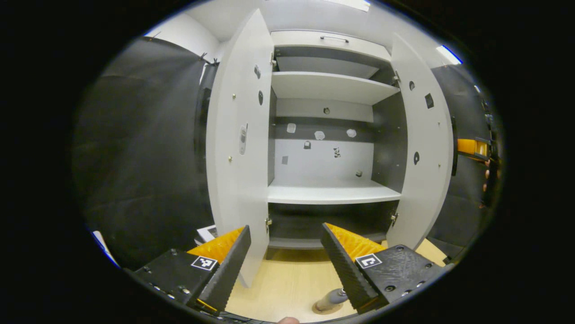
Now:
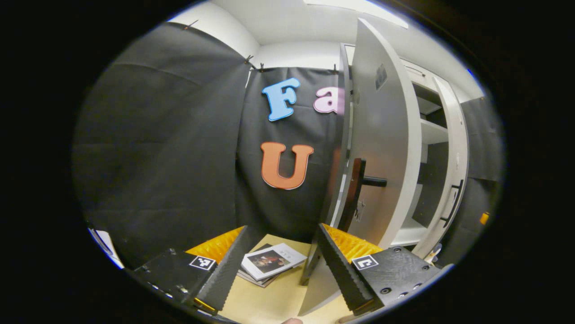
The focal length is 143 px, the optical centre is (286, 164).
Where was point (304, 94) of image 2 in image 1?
hidden
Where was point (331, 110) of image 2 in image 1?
hidden
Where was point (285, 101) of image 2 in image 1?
hidden
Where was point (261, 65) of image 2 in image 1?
[215, 60]
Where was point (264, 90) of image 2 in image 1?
hidden
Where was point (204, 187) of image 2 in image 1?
[168, 173]
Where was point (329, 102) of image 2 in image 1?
hidden
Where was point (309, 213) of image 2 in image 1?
hidden
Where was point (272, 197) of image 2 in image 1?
hidden
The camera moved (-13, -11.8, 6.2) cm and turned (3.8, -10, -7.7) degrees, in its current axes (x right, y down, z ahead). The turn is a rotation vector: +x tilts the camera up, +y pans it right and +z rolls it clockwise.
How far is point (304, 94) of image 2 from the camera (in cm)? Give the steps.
In image 1: hidden, so can't triangulate
Depth ≈ 85.6 cm
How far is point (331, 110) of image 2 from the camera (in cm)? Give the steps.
In image 1: hidden, so can't triangulate
Depth ≈ 81.7 cm
